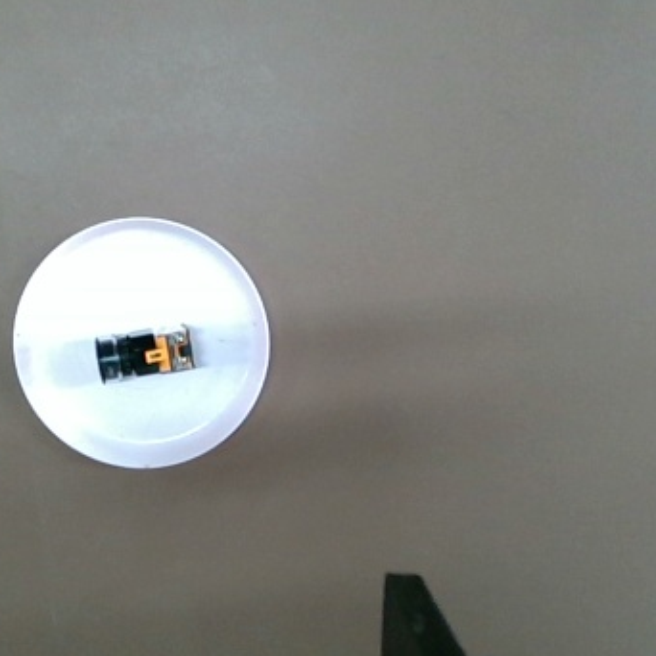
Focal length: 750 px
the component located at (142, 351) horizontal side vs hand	Left
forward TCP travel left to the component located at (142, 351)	366 mm
